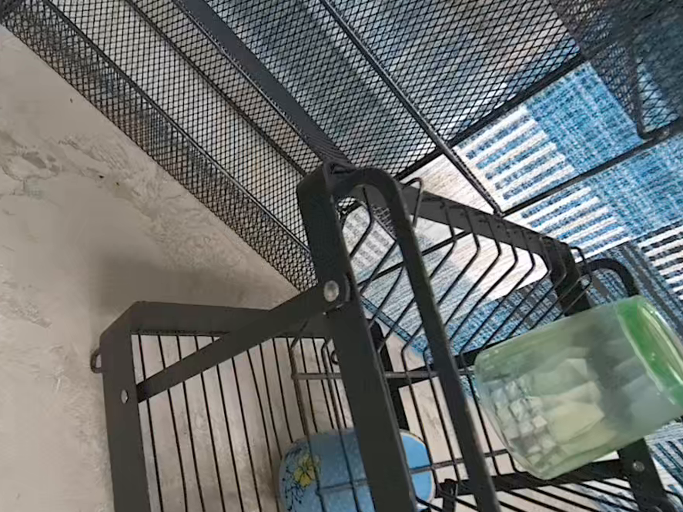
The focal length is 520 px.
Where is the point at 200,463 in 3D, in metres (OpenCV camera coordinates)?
(-0.109, 0.149, 0.368)

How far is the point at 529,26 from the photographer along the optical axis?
45.8cm

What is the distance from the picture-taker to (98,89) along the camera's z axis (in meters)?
0.452

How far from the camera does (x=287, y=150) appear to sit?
1.671ft

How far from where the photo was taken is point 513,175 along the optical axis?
54.7 cm

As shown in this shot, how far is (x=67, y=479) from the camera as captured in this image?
305mm

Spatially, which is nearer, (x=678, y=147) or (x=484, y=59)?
(x=484, y=59)

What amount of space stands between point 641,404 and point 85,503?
0.335 m

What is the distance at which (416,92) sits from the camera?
49.9cm

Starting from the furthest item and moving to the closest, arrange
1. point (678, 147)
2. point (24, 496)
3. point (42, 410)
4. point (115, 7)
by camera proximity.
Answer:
1. point (678, 147)
2. point (115, 7)
3. point (42, 410)
4. point (24, 496)

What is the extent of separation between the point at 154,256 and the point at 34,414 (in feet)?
0.552

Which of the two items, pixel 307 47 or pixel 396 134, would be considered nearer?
pixel 307 47

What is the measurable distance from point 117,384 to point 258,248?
240 millimetres

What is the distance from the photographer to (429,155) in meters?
0.536

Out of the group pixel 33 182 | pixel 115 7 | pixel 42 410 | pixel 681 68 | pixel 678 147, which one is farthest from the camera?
pixel 678 147

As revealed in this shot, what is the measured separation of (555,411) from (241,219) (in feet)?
1.073

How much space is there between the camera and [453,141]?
0.527 m

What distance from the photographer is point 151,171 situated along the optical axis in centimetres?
47.7

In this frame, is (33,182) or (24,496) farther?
(33,182)

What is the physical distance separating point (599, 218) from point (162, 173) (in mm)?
424

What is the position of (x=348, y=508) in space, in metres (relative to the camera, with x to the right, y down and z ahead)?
(0.003, 0.177, 0.376)

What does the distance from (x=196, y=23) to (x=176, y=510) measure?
367mm

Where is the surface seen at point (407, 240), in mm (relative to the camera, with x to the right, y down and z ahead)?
(22, -4, 201)
